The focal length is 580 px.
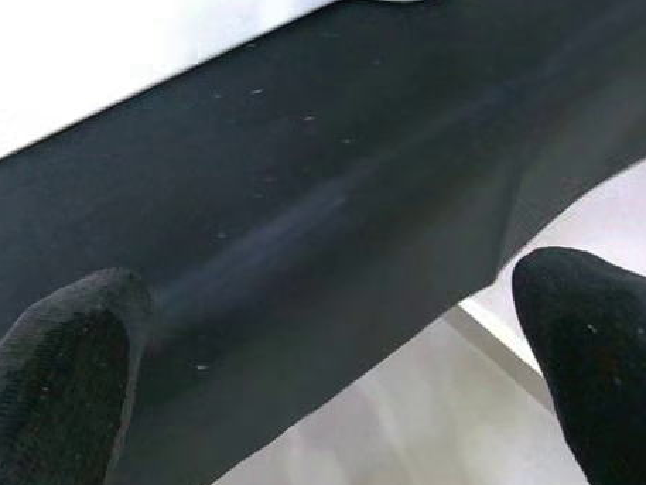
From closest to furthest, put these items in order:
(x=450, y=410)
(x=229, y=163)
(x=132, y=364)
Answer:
1. (x=132, y=364)
2. (x=229, y=163)
3. (x=450, y=410)

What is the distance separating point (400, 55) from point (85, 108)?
0.371 ft

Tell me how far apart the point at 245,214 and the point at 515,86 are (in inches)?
4.28

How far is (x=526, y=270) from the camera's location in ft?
0.33

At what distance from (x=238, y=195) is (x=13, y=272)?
2.69 inches

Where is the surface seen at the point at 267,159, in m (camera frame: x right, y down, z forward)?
(-0.018, -0.027, 0.186)

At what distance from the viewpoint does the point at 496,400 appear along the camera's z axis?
0.89 meters

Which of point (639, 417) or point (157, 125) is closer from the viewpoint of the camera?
point (639, 417)

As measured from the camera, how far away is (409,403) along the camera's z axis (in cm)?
88.2

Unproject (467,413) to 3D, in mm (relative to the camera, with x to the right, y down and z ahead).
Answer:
(213, 253, 877)

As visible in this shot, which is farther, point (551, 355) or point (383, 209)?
point (383, 209)

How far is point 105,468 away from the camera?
0.249 ft

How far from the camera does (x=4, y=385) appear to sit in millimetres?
64

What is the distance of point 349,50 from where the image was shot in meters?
0.21

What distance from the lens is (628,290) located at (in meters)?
0.08

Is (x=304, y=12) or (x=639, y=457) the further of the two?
(x=304, y=12)

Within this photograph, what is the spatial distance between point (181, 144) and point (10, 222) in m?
0.06

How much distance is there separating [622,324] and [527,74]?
0.16 meters

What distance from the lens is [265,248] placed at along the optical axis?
172 mm

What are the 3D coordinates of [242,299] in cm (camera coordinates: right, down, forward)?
(-2.4, 1.6, 16.9)

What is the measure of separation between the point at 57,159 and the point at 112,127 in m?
0.02

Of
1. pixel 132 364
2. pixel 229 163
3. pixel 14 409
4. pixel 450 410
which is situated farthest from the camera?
pixel 450 410

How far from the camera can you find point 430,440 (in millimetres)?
857
